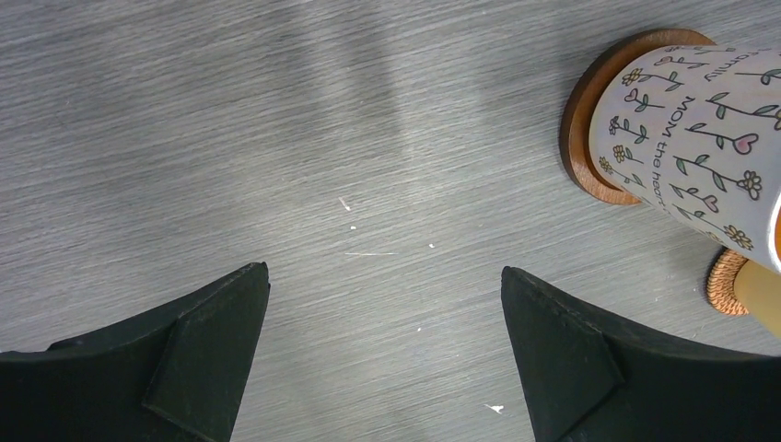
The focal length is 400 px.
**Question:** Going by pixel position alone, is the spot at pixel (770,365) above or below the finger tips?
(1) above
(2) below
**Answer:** 2

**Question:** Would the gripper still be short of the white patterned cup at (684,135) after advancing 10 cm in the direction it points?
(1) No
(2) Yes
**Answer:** 1

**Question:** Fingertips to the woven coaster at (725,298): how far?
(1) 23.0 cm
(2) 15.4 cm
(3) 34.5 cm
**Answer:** 3

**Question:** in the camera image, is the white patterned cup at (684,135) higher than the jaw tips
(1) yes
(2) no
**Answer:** 1

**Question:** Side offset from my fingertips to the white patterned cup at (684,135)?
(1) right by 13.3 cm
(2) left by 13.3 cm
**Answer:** 1

